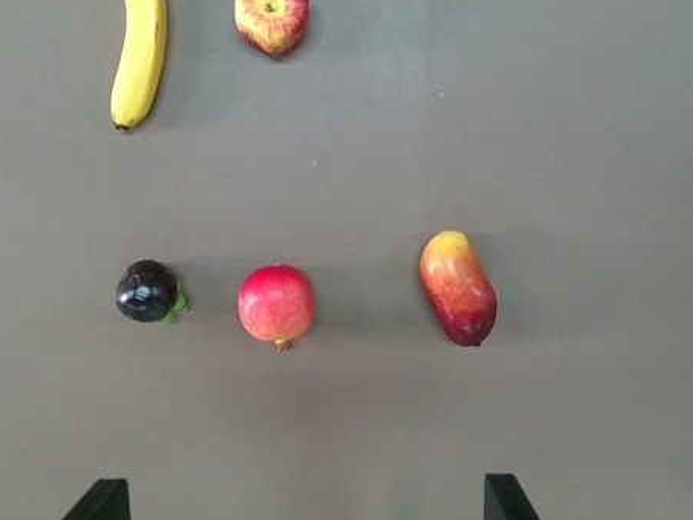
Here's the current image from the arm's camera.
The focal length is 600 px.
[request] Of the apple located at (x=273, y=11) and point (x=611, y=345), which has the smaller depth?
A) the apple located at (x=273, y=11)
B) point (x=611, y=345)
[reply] A)
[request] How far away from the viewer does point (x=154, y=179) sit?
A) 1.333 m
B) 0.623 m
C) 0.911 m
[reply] B)
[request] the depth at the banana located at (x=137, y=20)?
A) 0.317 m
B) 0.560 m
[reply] B)
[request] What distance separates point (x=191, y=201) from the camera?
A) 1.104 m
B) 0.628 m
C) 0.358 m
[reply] B)
